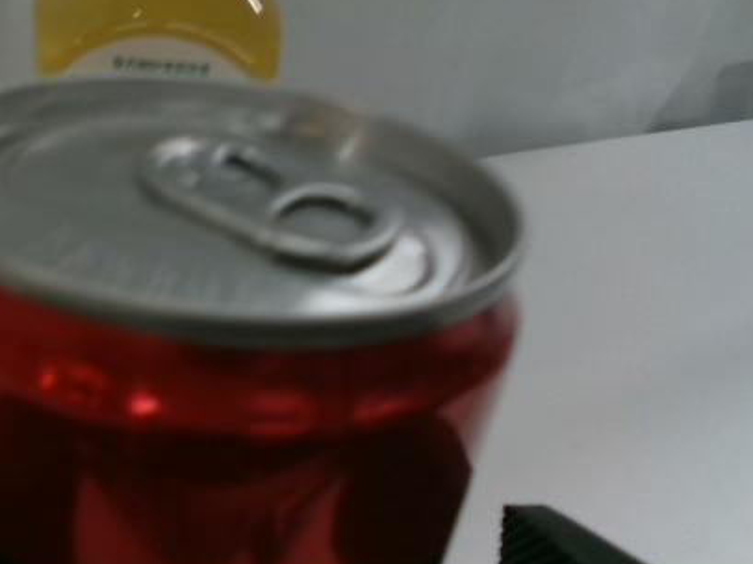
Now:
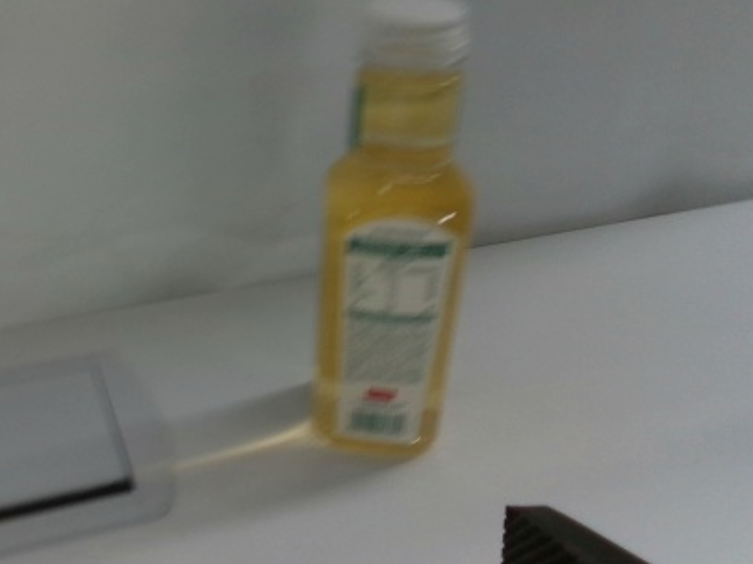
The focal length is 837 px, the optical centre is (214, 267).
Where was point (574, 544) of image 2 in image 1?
on the gripper
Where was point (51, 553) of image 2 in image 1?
out of view
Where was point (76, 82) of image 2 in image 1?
out of view
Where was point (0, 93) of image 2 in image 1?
out of view
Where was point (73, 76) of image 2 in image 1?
out of view
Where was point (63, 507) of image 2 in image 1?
out of view
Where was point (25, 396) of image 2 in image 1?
out of view
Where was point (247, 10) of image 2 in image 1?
out of view
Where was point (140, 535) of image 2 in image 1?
out of view
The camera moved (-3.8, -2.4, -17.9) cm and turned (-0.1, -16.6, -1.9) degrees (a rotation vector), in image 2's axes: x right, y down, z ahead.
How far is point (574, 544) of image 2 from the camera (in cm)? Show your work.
Match in image 1: it moves with the camera, so can't triangulate
Depth by eye ≈ 9.7 cm
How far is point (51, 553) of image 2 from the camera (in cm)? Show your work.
Match in image 1: out of view, so can't triangulate
Depth by eye ≈ 36.3 cm
